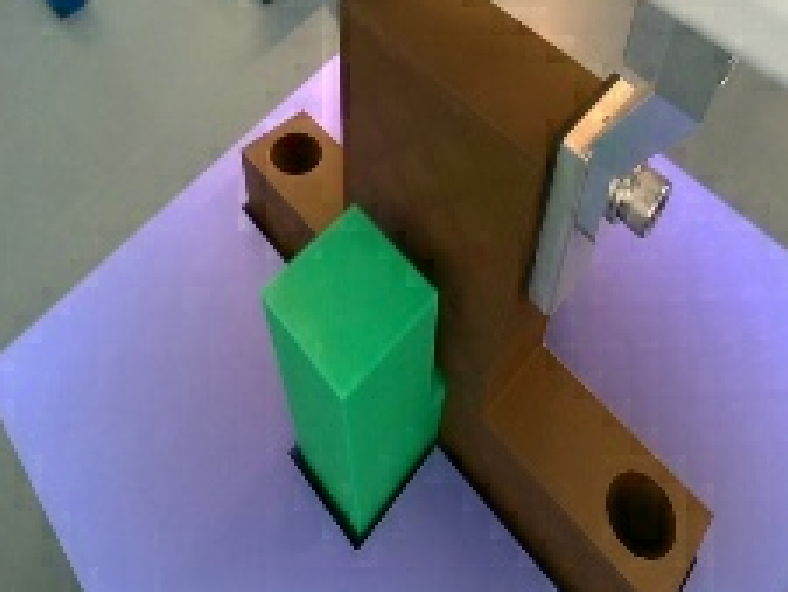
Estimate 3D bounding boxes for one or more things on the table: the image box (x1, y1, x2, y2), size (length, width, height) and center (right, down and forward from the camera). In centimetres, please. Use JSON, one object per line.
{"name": "gray metal bracket", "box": [529, 0, 735, 315], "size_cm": [2.3, 2.0, 16.2], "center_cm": [4.9, 1.1, 15.7]}

